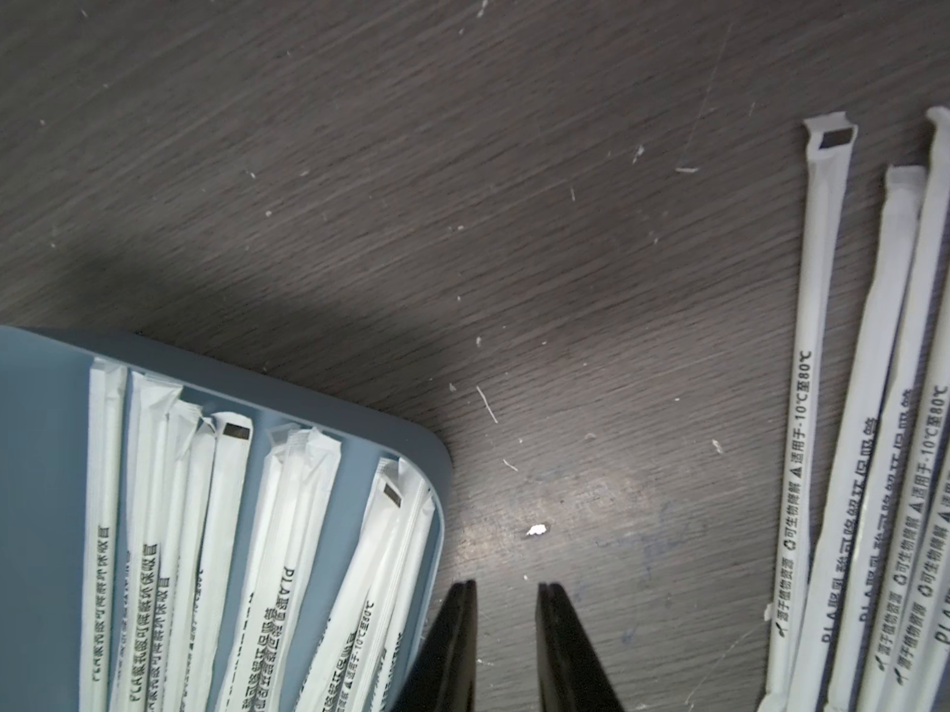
The vertical component of the mid-counter storage box @ (x=36, y=697)'s offset from the gripper axis, in the wrist image, is 130 millimetres down.
The lateral shift required before the jaws line up with the mid-counter storage box @ (x=36, y=697) is 230 millimetres to the left.
The z-distance from the camera to the mid-counter storage box @ (x=36, y=697) is 194 millimetres.
